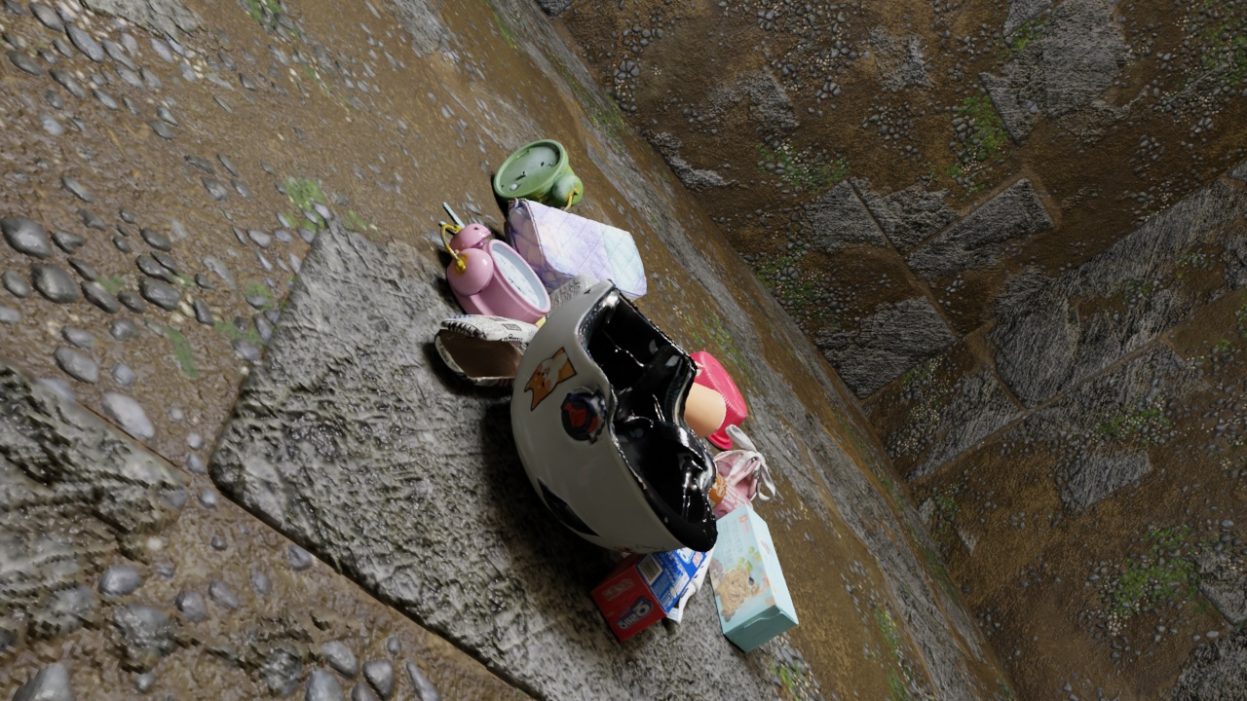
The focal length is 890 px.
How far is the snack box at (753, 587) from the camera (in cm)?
108.4
